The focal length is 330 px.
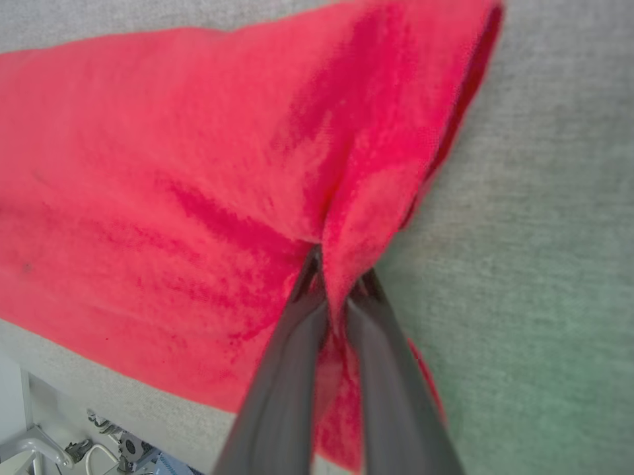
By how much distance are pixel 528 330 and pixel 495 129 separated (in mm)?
51

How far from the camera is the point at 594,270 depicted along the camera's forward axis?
2.77 inches

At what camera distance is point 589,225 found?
0.227 feet

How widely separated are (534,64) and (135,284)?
0.512 feet

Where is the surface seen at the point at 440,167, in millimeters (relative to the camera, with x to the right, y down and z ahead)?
(31, -18, 80)

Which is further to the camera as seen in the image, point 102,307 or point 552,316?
point 102,307

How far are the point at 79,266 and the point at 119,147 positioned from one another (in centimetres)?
7.2

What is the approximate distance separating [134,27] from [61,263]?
118 mm

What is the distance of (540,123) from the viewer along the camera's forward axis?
0.229 feet

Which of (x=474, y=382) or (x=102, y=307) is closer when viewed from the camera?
(x=474, y=382)

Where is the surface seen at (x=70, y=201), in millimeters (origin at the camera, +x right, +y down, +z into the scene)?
(-113, -16, 150)

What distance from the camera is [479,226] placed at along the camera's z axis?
7.9 cm

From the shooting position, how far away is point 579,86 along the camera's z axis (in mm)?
65

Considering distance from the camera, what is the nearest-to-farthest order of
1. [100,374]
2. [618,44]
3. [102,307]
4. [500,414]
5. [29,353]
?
[618,44] → [500,414] → [102,307] → [100,374] → [29,353]

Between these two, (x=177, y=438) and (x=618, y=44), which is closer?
(x=618, y=44)

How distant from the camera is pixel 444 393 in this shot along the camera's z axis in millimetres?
93

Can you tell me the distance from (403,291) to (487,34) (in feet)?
0.218

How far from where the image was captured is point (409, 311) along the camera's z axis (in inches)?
3.61

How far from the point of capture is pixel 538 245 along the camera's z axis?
7.4 cm

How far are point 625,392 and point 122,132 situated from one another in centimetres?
16.9

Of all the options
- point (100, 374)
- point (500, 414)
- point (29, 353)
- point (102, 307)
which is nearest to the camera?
point (500, 414)

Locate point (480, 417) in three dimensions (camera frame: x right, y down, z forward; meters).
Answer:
(0.047, 0.052, 0.090)

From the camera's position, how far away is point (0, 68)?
0.157 meters
